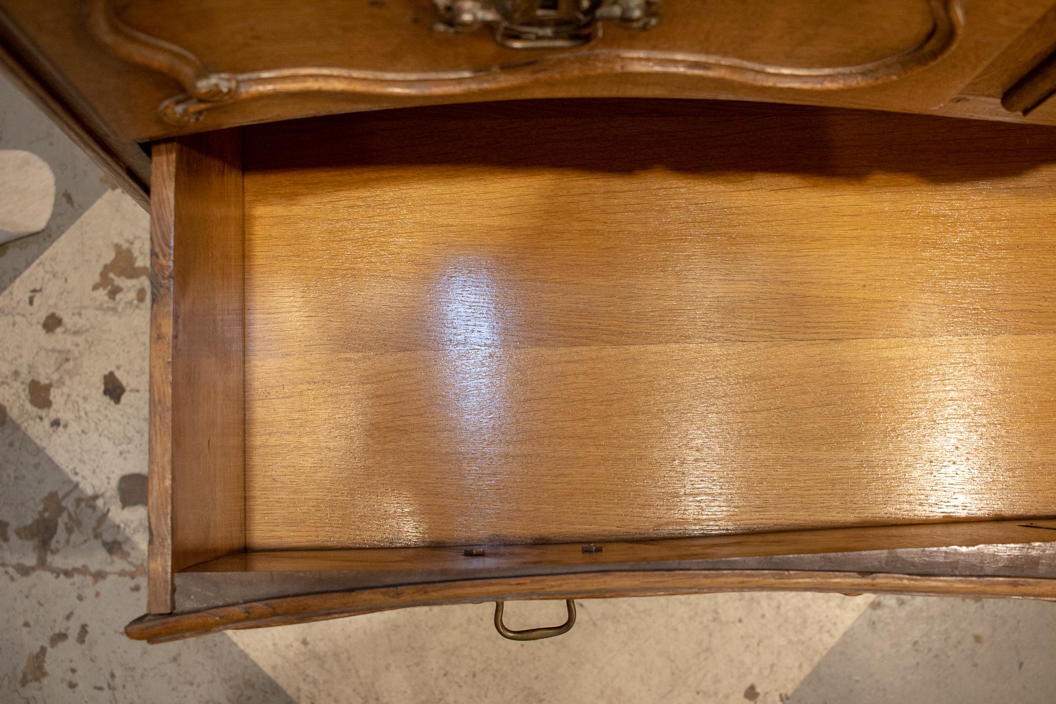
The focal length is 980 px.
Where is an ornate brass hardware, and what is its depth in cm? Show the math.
Pixel: (534, 630)
Opposite edges: (495, 628), (574, 622)
Size in the image = sqrt((574 - 495)**2 + (628 - 622)**2) = 79 px
True size ~ 6.5 cm
Distance = focal length * true size / size in the image = 980 * 6.5 / 79 = 80.6 cm
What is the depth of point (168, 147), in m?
0.615
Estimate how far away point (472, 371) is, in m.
0.734
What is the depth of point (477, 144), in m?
0.748
